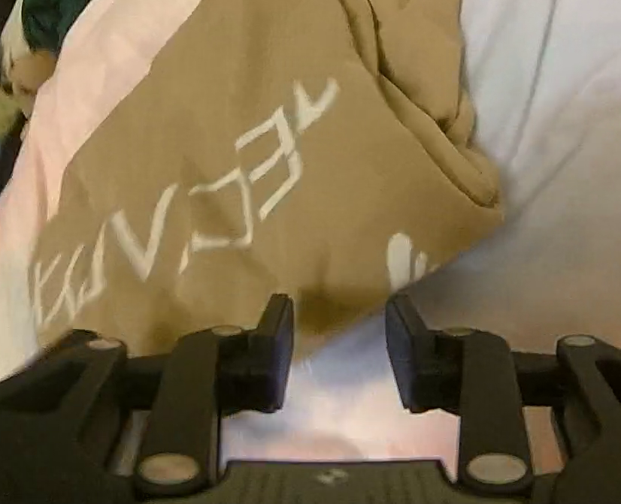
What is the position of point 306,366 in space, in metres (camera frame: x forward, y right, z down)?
(0.232, -0.002, 0.048)

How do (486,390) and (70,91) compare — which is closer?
(486,390)

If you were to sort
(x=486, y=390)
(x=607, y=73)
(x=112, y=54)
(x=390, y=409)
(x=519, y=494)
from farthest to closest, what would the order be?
1. (x=112, y=54)
2. (x=390, y=409)
3. (x=607, y=73)
4. (x=486, y=390)
5. (x=519, y=494)

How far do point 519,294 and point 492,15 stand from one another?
0.114m

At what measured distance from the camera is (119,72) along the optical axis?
375mm

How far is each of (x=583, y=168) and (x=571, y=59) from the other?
0.144ft

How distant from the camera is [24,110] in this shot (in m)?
1.043

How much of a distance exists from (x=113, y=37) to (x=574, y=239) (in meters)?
0.361

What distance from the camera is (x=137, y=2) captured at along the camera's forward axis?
0.381 m

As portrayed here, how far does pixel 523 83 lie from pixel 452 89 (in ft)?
0.094

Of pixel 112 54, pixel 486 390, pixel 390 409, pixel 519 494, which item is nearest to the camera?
pixel 519 494

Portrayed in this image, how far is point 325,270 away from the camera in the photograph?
187mm

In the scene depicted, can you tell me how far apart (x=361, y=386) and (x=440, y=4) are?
16.1 cm

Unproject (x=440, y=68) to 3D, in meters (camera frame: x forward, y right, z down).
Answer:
(0.203, 0.050, -0.070)

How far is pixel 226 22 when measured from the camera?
255 millimetres

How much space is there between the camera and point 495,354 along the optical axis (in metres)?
0.089

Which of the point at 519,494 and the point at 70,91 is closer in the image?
the point at 519,494

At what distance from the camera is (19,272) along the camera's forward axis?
433mm

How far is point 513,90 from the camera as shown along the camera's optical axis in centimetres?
19.8

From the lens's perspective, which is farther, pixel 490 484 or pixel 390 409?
pixel 390 409

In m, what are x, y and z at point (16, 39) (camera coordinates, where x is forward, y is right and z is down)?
(0.895, -0.564, -0.382)

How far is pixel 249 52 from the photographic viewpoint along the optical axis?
0.789ft

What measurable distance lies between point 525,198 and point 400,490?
0.155m
